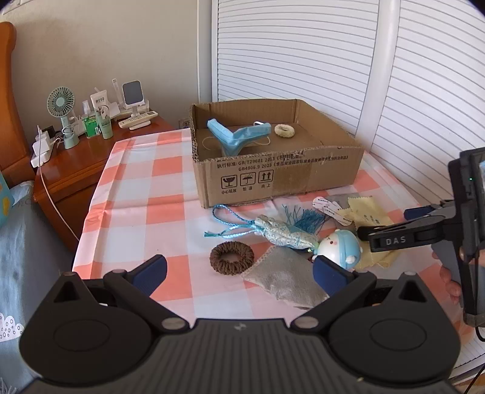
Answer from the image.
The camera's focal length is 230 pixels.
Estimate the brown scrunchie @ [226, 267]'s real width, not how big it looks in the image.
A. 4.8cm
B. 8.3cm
A
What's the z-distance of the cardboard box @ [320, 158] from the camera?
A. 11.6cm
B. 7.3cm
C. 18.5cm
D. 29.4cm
D
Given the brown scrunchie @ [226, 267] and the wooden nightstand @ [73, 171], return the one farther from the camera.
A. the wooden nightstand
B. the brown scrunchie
A
